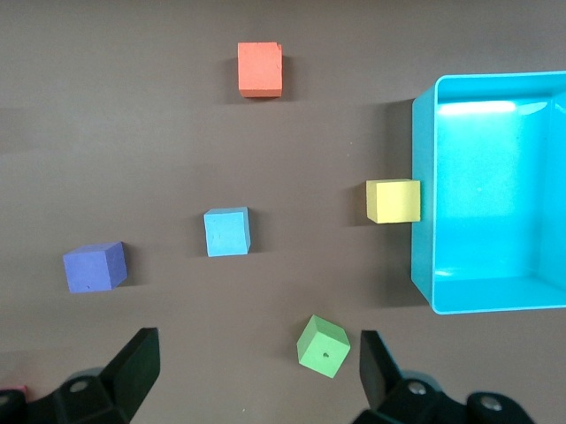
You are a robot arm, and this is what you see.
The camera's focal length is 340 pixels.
width of the block at pixel x=323, y=344 in scene ... 7.8 cm
width of the sky-blue cube at pixel x=226, y=225 in scene ... 6.1 cm
the block at pixel x=323, y=344 distance from viewpoint ... 52.3 cm
